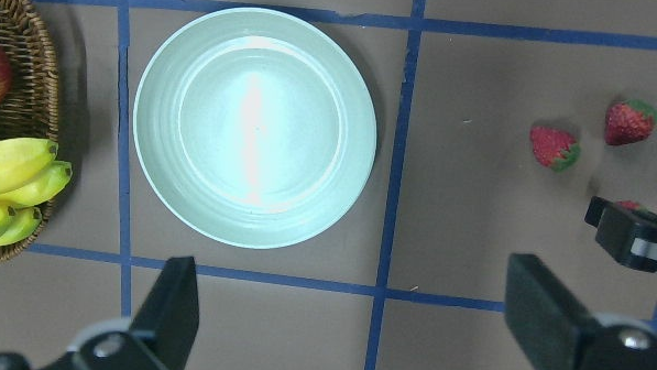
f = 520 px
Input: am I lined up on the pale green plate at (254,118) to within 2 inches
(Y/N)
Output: N
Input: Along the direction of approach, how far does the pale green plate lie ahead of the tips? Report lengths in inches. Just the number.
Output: 10.7
